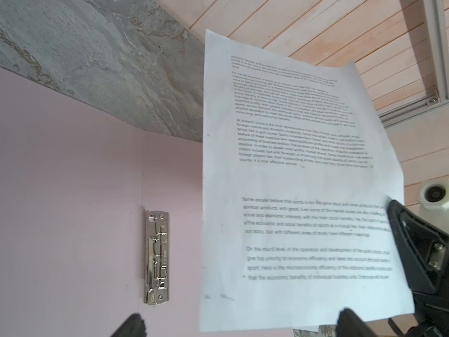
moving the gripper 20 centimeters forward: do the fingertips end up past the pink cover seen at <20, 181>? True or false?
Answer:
True
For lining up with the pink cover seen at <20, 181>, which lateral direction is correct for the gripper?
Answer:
left
